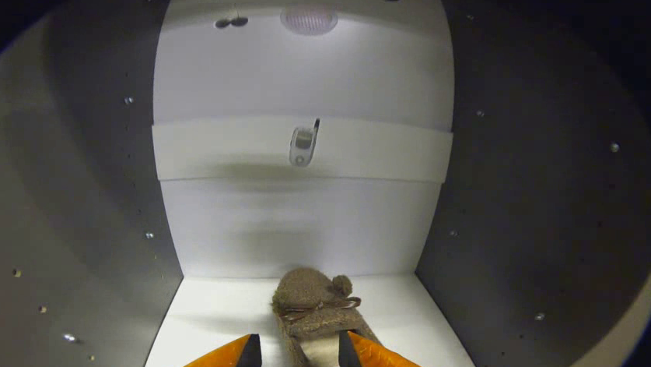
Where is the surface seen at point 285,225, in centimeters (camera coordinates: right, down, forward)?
(-4.5, 5.4, 28.5)

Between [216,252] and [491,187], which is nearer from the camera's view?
[491,187]

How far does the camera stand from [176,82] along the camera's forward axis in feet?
0.707

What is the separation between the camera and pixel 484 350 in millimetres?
162

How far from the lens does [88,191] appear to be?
127 mm

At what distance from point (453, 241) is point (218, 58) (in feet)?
1.116

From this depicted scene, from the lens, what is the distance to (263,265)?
0.300 meters

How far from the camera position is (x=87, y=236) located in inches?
4.76

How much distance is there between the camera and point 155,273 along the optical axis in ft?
0.716

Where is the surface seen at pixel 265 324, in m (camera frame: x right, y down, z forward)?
(-0.063, 0.170, 0.226)

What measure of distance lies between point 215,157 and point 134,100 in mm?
116

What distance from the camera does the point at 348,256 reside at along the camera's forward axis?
0.313 m

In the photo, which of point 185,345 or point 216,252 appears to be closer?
point 185,345

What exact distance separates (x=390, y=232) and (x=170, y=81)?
325mm

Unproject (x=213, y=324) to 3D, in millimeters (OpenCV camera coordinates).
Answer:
(-121, 170, 215)

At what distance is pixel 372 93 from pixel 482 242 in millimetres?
204

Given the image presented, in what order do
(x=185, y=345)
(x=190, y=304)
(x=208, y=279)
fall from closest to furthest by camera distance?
(x=185, y=345) < (x=190, y=304) < (x=208, y=279)

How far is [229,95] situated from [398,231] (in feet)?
0.866

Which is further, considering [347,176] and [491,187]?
[347,176]

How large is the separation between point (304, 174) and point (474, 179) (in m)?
0.181

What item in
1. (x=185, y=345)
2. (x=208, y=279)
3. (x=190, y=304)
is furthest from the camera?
(x=208, y=279)

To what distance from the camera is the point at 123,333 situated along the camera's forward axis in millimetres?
128

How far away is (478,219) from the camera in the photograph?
8.94 inches
